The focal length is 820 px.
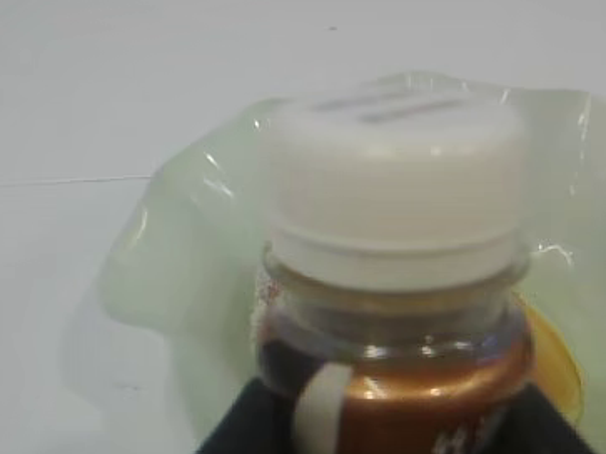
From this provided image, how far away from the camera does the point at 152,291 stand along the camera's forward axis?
25.7cm

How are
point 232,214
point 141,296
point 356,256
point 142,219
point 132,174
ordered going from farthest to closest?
point 132,174, point 232,214, point 142,219, point 141,296, point 356,256

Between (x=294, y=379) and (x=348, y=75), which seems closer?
(x=294, y=379)

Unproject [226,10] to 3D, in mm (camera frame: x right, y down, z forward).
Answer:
(-50, -144, 554)

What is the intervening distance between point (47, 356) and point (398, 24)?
0.33 m

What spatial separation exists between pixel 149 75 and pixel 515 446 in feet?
1.35

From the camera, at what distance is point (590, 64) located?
1.579ft

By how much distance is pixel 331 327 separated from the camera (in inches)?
3.86

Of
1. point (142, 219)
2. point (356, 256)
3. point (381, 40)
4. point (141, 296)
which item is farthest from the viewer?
point (381, 40)

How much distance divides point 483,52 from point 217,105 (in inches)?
6.64

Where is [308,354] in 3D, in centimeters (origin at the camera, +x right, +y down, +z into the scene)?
(0.1, 1.5, 9.8)

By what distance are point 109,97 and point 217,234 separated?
19.3 centimetres

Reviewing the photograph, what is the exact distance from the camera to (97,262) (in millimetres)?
343

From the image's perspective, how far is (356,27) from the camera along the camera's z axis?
20.83 inches

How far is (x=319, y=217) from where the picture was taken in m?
0.09

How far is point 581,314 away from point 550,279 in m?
0.02

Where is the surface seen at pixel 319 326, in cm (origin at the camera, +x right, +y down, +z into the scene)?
(0.2, 1.2, 9.9)

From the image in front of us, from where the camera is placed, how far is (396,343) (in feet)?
0.32

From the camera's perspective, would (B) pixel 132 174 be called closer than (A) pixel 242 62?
Yes

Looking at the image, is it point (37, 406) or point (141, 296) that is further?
point (37, 406)

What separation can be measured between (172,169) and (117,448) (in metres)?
0.10

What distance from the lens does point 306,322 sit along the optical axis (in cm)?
10.0

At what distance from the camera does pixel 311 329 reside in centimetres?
10.0
